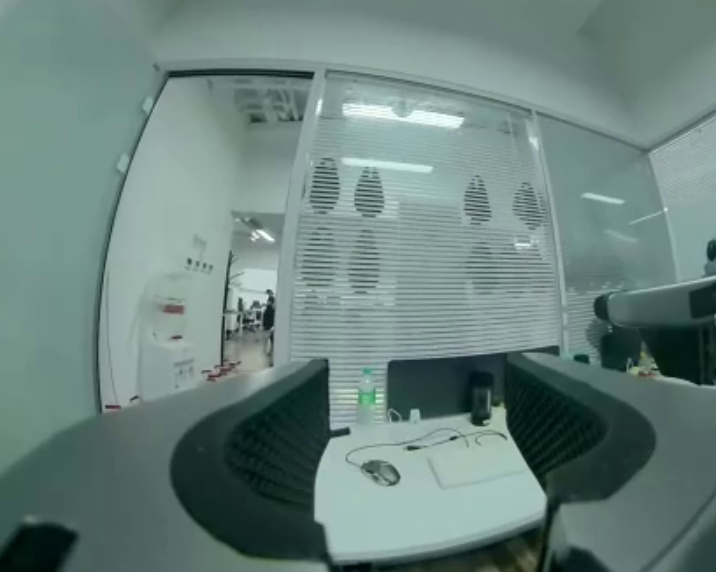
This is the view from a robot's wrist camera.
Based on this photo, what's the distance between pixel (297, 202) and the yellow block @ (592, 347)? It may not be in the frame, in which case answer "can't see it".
can't see it
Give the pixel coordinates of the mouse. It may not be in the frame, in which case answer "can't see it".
(376, 472)
